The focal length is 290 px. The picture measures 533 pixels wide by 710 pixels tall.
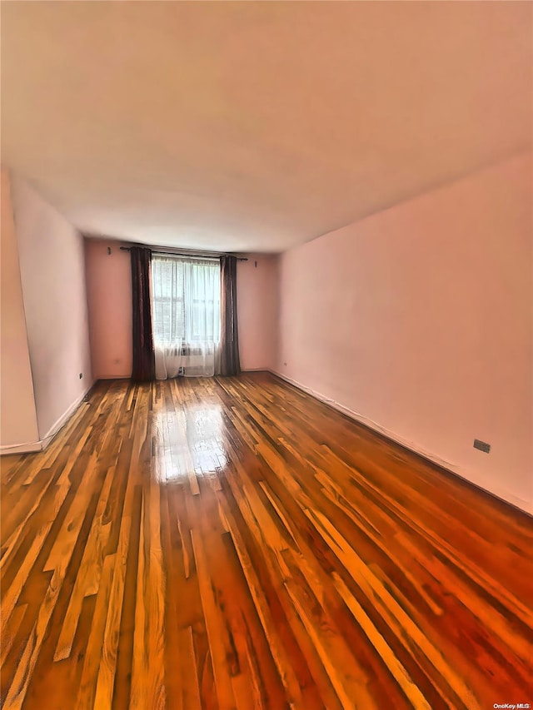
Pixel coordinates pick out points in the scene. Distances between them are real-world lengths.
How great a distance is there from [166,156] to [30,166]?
1.08 m

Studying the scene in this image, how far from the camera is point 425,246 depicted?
252cm

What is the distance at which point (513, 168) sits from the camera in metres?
1.89

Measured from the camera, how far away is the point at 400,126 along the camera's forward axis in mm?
1589

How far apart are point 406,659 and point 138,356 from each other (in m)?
4.78

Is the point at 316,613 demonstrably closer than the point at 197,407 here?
Yes

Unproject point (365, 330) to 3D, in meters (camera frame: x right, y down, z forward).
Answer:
(1.13, -0.28, 3.30)

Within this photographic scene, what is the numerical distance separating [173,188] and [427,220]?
7.18ft

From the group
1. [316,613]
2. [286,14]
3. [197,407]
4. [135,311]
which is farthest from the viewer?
[135,311]

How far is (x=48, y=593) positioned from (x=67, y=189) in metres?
2.90

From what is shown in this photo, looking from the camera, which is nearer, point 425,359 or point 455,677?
point 455,677

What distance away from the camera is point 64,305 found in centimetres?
339

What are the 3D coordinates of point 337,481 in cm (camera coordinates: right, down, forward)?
(55, 97, 221)

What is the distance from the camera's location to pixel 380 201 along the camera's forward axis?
2.70m

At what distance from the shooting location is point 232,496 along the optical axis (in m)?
2.02

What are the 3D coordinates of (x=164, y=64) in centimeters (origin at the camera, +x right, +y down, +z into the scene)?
(-43, -122, 121)

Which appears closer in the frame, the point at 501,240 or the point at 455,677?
the point at 455,677

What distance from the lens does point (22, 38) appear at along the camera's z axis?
1097 mm

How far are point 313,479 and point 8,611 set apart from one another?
1777 millimetres

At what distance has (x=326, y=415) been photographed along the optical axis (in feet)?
11.8

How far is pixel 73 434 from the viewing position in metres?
2.96

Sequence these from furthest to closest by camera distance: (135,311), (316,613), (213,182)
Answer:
(135,311)
(213,182)
(316,613)

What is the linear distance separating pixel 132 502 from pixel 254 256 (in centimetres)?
469
